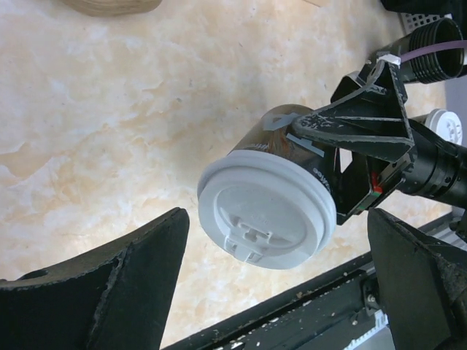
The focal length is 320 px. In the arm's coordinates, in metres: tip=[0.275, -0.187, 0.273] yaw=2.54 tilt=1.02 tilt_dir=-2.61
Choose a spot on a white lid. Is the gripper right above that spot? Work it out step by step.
White lid: at (265, 203)
Where the gripper would land: (226, 207)
Error right in the picture ≈ 0.015 m
Error up in the picture ≈ 0.003 m
Picture right, in the arm's axes = (cos(yaw), sin(yaw)) = (cos(2.54), sin(2.54)) = (-0.824, 0.566)
Picture up, in the arm's axes = (-sin(yaw), cos(yaw)) = (-0.566, -0.824)
Move = error right × picture right + error up × picture up = 0.015 × (-0.824, 0.566) + 0.003 × (-0.566, -0.824) = (-0.014, 0.006) m
Target = tip + move = (0.275, -0.187) + (-0.014, 0.006) = (0.261, -0.181) m
Length of the move = √((-0.014)² + 0.006²) = 0.015 m
Lined up (within 0.02 m)? 0.015 < 0.02, so yes
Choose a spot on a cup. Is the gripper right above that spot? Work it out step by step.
Cup: at (435, 67)
Where the gripper would land: (226, 207)
Error right in the picture ≈ 0.365 m
Error up in the picture ≈ 0.182 m
Picture right, in the arm's axes = (cos(yaw), sin(yaw)) = (cos(2.54), sin(2.54)) = (-0.824, 0.566)
Picture up, in the arm's axes = (-sin(yaw), cos(yaw)) = (-0.566, -0.824)
Move = error right × picture right + error up × picture up = 0.365 × (-0.824, 0.566) + 0.182 × (-0.566, -0.824) = (-0.404, 0.057) m
Target = tip + move = (0.275, -0.187) + (-0.404, 0.057) = (-0.129, -0.130) m
Length of the move = √((-0.404)² + 0.057²) = 0.408 m
Lined up (within 0.02 m)? 0.408 ≥ 0.02, so no
